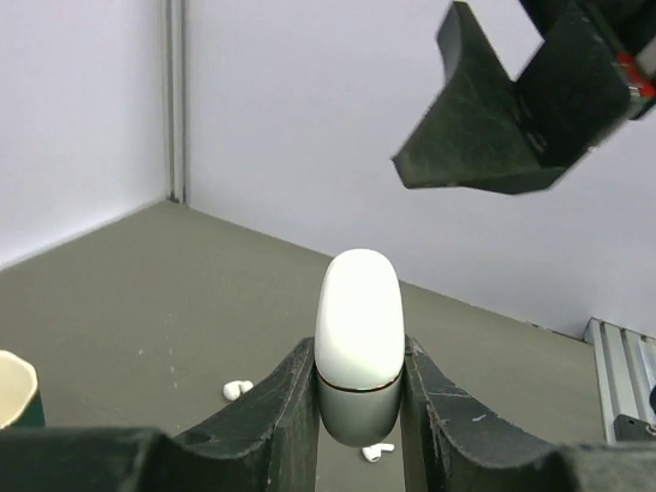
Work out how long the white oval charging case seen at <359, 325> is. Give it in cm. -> 5.2
